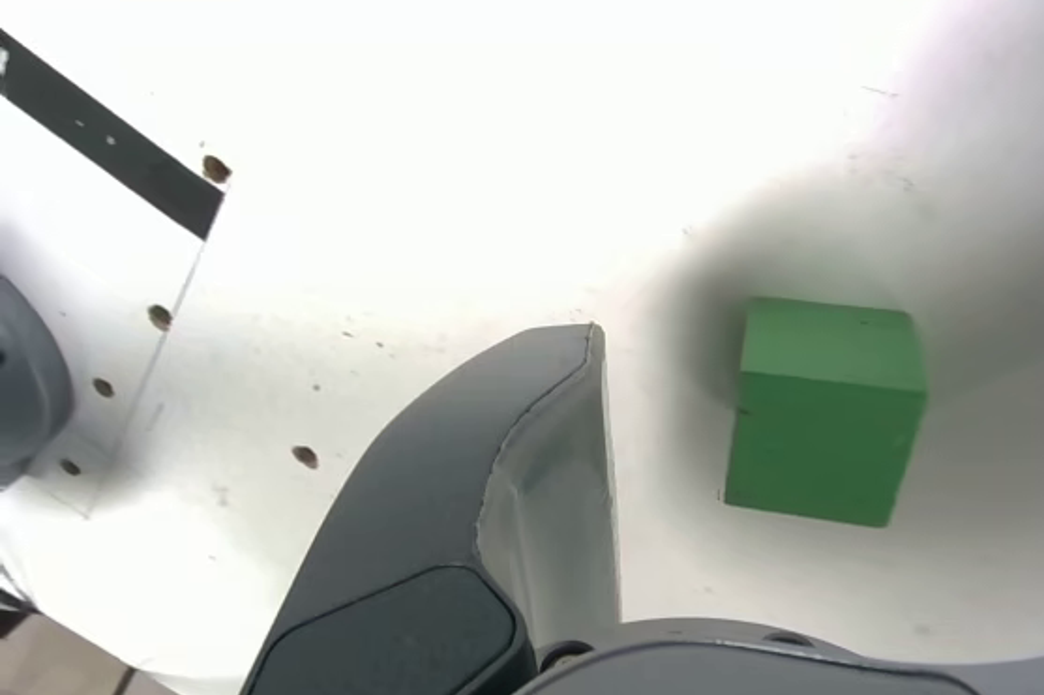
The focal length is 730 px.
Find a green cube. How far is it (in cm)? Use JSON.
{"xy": [825, 409], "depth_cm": 16.1}
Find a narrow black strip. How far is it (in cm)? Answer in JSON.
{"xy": [113, 133], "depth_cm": 21.0}
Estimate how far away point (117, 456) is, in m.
0.292
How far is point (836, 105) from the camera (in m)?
0.163
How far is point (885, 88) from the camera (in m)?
0.159
